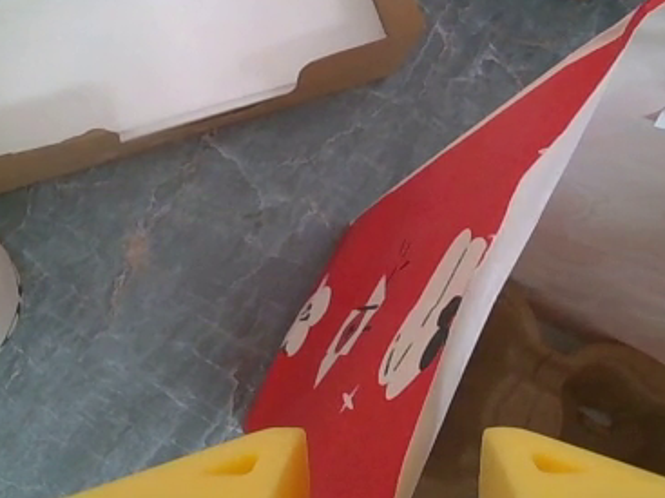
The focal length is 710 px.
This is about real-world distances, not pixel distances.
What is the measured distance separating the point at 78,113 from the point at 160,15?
2.34 inches

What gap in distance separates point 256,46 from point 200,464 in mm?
285

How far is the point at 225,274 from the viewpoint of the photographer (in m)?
0.34

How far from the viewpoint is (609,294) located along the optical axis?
28.2 centimetres

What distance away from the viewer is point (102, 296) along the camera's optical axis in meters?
0.33

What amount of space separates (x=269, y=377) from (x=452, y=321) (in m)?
0.20

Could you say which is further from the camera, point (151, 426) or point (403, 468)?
point (151, 426)

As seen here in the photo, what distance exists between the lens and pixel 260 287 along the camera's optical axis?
13.47 inches

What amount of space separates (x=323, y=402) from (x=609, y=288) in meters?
0.15

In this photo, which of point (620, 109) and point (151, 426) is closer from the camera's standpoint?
point (620, 109)

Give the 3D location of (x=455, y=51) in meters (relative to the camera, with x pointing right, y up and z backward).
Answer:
(0.068, 0.108, -0.380)

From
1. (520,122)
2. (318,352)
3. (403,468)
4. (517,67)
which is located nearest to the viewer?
(403,468)

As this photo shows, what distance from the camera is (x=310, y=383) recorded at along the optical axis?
208 millimetres

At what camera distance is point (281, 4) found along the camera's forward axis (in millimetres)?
344

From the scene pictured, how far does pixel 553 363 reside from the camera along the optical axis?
12.59 inches

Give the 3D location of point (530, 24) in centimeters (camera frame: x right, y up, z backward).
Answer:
(11.3, 12.9, -39.2)

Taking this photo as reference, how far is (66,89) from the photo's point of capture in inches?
12.60

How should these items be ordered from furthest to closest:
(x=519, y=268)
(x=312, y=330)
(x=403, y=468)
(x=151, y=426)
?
(x=151, y=426), (x=519, y=268), (x=312, y=330), (x=403, y=468)

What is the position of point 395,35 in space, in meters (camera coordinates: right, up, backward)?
(0.028, 0.096, -0.312)

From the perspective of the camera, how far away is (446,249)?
137 mm

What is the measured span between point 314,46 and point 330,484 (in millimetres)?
256

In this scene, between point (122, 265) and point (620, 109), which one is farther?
point (122, 265)

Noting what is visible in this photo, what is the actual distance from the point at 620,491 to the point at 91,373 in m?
0.29
